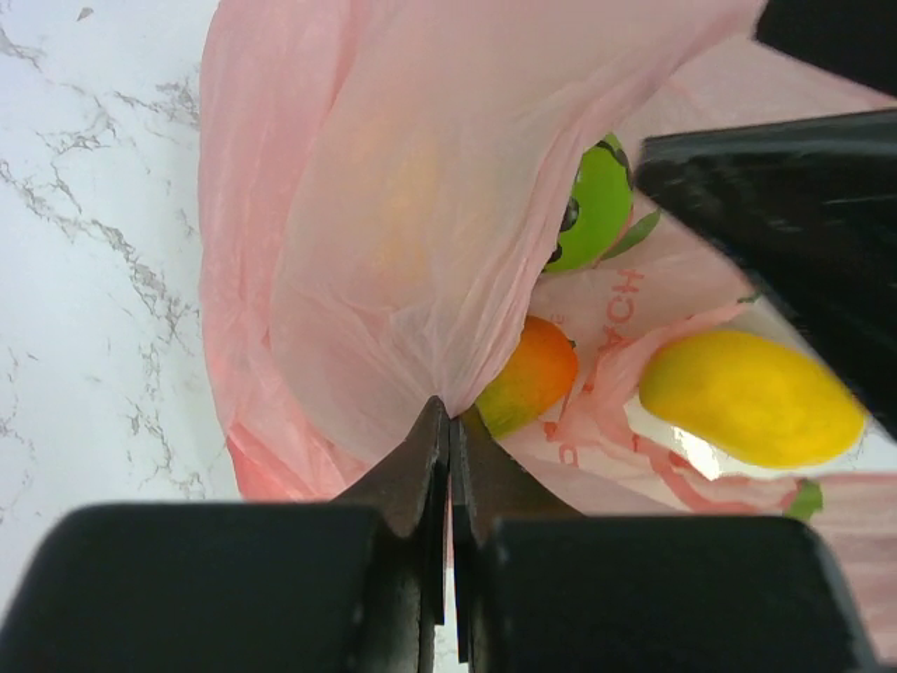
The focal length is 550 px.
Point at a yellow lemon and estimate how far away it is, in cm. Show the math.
Location: (751, 396)
Opposite edges: (659, 351), (849, 446)
Span in the image = sqrt((849 - 659)^2 + (446 - 351)^2) = 212 px
Actual span ≈ 10.1 cm
Distance = focal length * actual span / span in the image = 550 * 10.1 / 212 = 26.2 cm
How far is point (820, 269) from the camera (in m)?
0.105
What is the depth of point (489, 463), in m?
0.098
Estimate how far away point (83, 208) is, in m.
0.352
